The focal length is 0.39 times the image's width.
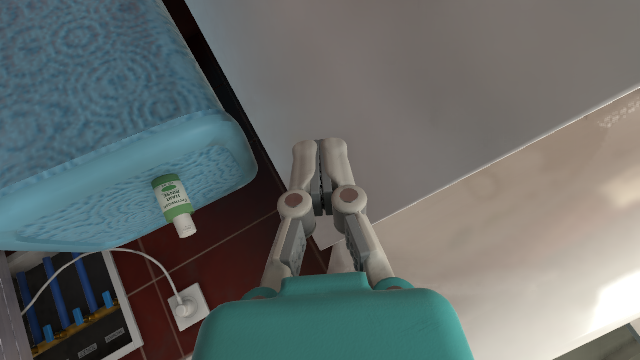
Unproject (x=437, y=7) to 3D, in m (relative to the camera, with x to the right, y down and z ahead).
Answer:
(0.051, -0.076, 0.115)

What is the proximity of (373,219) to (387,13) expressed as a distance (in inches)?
5.09

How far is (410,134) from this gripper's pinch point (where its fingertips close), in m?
0.058

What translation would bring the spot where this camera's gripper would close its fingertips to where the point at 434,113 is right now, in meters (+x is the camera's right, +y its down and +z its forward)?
(0.057, -0.027, 0.011)

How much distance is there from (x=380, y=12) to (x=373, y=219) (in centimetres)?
13.0

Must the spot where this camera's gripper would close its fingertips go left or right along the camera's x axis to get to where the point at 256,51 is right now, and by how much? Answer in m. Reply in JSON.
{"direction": "left", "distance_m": 0.061}

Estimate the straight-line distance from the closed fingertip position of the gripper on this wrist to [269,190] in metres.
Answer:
0.583

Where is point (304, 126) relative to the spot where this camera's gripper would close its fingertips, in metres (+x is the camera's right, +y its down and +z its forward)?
(-0.014, -0.040, 0.109)

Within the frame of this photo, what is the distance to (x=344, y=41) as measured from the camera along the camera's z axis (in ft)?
0.526

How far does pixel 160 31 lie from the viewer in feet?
1.324

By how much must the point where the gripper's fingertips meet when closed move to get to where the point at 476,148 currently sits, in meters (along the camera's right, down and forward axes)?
(0.071, -0.008, 0.001)

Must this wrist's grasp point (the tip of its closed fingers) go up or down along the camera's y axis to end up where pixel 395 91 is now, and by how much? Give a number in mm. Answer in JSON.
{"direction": "up", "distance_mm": 42}

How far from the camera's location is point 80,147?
32.9 centimetres

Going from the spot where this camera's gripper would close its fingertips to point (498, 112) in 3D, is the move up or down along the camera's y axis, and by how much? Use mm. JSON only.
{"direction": "up", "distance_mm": 22}

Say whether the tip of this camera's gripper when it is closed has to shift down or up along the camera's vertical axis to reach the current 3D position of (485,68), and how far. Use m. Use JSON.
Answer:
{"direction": "up", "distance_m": 0.040}

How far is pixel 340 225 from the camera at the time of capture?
99mm

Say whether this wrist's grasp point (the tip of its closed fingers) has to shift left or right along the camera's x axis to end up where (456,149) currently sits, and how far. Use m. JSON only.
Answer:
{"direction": "right", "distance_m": 0.066}

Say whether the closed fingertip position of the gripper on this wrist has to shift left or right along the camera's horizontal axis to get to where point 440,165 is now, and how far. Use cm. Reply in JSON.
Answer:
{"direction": "right", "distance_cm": 6.2}

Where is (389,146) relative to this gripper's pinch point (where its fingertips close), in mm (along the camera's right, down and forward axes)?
(42, -14, 39)

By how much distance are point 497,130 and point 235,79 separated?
0.307 metres
